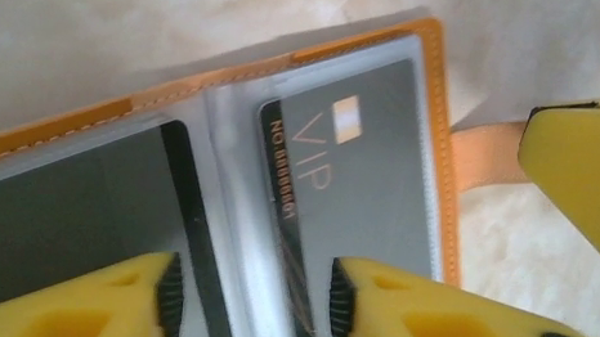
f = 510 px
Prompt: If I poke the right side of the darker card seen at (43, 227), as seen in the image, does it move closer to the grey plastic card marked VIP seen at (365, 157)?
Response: no

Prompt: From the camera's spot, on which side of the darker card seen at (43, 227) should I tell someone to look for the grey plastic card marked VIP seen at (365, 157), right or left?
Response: right

